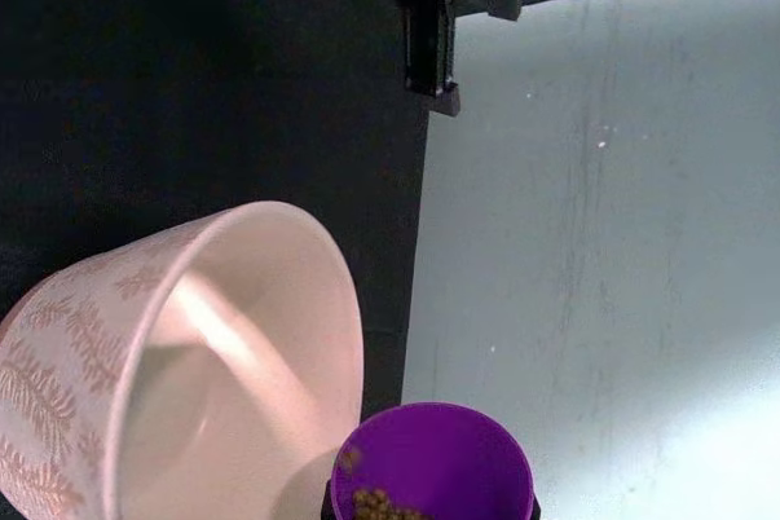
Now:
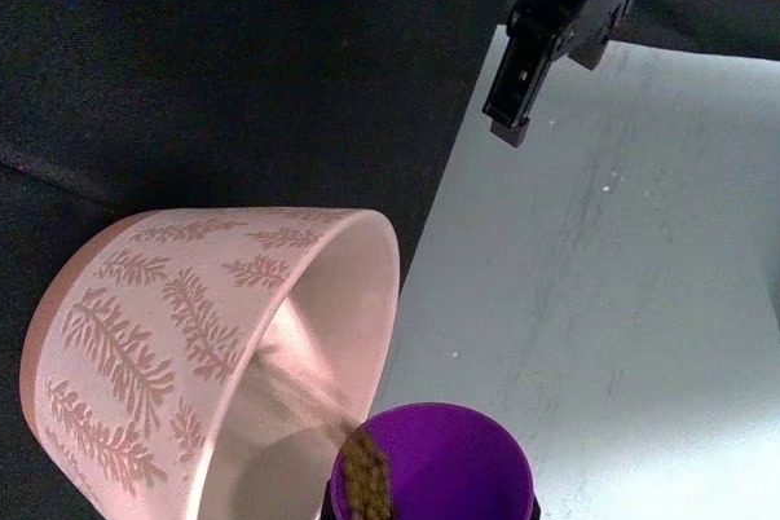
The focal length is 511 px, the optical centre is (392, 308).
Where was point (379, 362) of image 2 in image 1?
[356, 359]
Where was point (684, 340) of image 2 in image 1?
[728, 273]
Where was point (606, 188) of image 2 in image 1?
[601, 143]
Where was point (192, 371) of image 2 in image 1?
[88, 390]
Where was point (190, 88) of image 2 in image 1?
[90, 139]
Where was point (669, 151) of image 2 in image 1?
[656, 88]
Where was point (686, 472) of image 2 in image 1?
[770, 411]
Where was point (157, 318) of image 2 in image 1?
[60, 351]
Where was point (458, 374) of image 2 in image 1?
[502, 367]
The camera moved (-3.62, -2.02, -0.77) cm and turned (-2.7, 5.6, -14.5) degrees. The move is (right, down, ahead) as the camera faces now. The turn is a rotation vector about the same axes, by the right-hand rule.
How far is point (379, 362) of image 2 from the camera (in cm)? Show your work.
Match in image 1: (356, 359)
Lens distortion: small
Without the rotation = (356, 359) rotated by (2.7, -5.6, 14.5) degrees = (297, 318)
Shift in x = 297 - 379 = -82 px
Pixels from centre = 297 - 392 = -95 px
Depth = (focal length · move right - pixels from centre · move ahead) / shift = (511 · (-3.62) - (-95) · (-0.77)) / (-82) = (-1849.82 - 73.15) / (-82) = -1922.97 / (-82) = 23.5 cm
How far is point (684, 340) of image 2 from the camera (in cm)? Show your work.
Match in image 1: (728, 273)
Lens distortion: small
Without the rotation = (728, 273) rotated by (2.7, -5.6, 14.5) degrees = (662, 326)
Shift in x = 662 - 684 = -22 px
Pixels from centre = 662 - 392 = 270 px
Depth = (focal length · move right - pixels from centre · move ahead) / shift = (511 · (-3.62) - 270 · (-0.77)) / (-22) = (-1849.82 - (-207.9)) / (-22) = -1641.92 / (-22) = 74.6 cm
